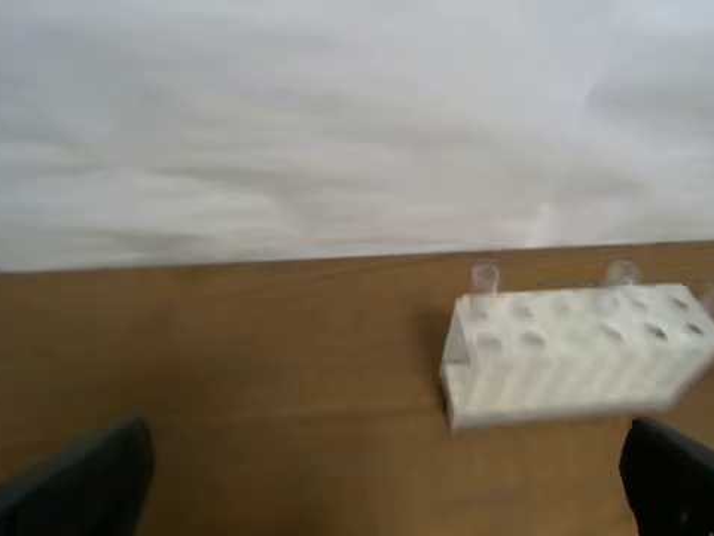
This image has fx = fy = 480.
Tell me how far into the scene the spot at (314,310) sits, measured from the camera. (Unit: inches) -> 17.5
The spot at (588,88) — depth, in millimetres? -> 380
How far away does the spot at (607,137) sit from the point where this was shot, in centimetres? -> 41.3
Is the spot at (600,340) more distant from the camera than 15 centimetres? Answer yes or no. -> yes
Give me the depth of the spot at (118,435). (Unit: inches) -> 3.5
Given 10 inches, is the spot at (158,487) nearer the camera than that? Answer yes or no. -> no
